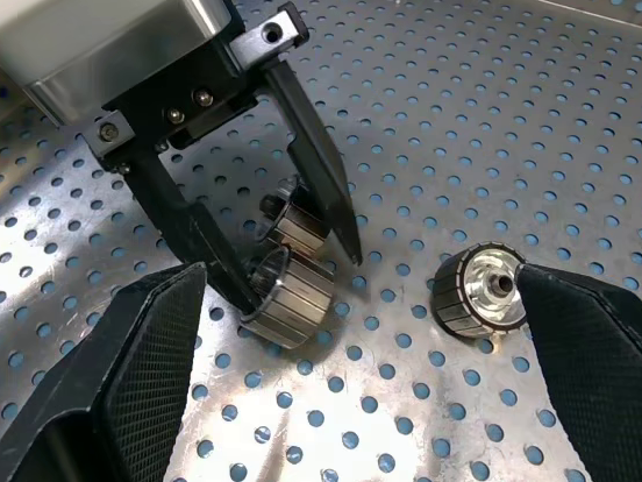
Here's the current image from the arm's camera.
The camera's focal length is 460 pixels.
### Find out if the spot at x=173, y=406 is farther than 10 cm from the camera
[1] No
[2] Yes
1

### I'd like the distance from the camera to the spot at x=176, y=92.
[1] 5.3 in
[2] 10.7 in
1

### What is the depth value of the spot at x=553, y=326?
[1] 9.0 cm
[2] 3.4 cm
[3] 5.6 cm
1

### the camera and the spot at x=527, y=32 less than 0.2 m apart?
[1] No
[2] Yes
1

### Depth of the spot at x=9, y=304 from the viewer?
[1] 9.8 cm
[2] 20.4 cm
2

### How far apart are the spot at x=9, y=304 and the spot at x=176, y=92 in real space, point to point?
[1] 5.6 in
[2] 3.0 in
1

